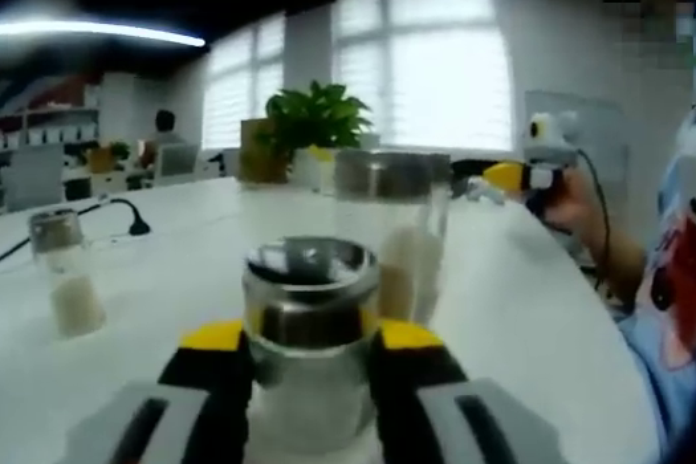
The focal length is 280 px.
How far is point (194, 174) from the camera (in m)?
2.53
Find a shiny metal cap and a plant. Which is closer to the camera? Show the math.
Shiny metal cap: at (309, 287), depth ≈ 7.0 cm
Plant: at (324, 117), depth ≈ 88.6 cm
Comparison: 7.0 < 88.6
Closer to the camera: shiny metal cap
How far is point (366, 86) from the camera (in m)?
2.45
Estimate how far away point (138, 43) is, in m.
3.32
